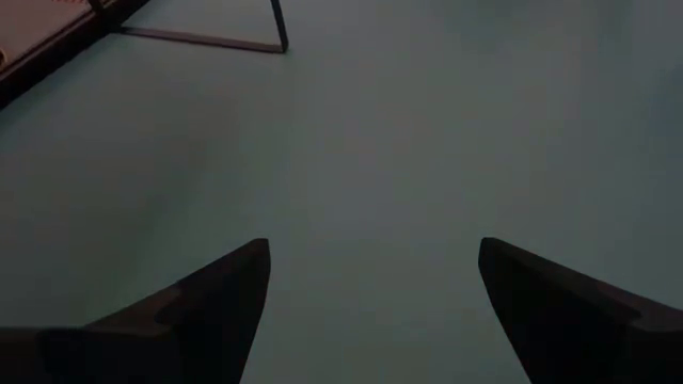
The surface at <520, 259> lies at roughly 8.7 cm from the camera.
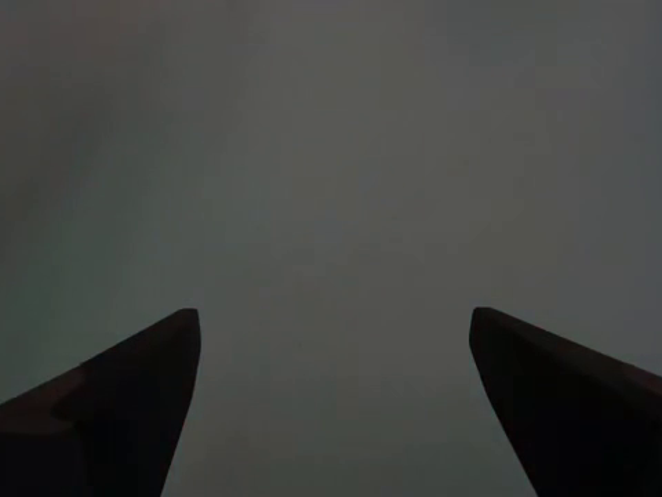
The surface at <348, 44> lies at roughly 24.5 cm from the camera.
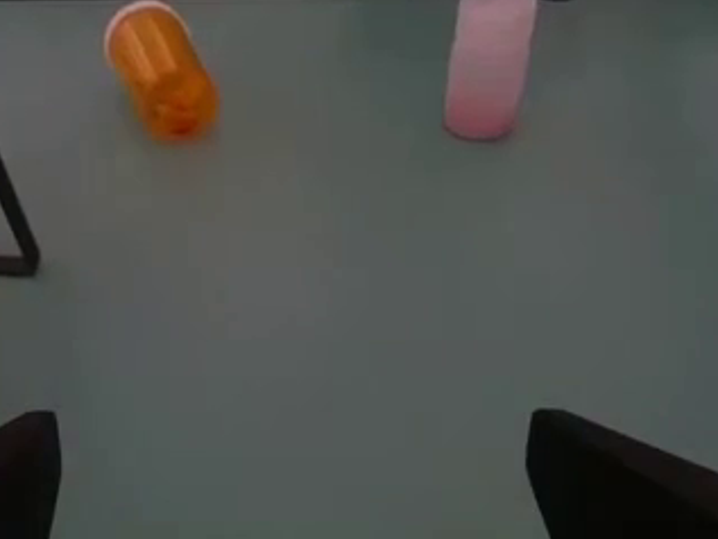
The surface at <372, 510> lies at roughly 22.3 cm from the camera.
